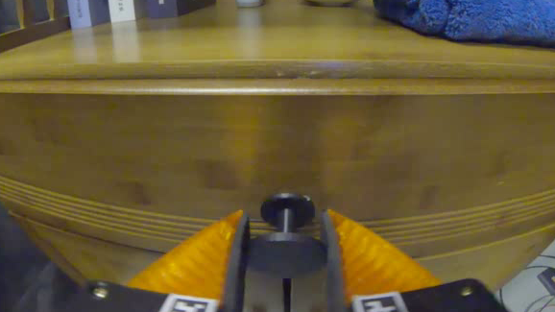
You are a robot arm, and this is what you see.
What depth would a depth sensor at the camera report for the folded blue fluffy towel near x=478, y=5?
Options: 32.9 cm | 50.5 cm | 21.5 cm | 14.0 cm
14.0 cm
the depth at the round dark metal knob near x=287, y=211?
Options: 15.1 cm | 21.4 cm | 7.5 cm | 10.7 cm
15.1 cm
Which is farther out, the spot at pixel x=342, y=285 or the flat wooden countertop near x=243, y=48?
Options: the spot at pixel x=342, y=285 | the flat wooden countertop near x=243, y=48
the flat wooden countertop near x=243, y=48
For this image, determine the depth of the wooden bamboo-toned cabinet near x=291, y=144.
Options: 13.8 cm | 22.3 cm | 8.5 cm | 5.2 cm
13.8 cm
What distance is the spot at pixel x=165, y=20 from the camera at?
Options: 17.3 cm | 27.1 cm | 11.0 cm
27.1 cm
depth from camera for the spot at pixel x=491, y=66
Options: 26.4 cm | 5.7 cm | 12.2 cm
12.2 cm
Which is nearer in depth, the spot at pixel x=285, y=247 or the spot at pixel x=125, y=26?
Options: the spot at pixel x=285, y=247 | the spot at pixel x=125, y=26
the spot at pixel x=285, y=247
